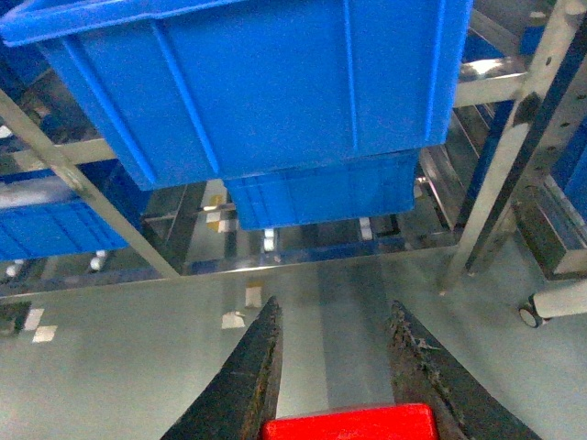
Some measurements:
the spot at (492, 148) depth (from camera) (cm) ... 62.3
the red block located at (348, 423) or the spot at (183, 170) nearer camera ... red block located at (348, 423)
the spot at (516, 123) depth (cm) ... 55.8
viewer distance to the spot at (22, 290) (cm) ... 91.4
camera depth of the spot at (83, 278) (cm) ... 91.2
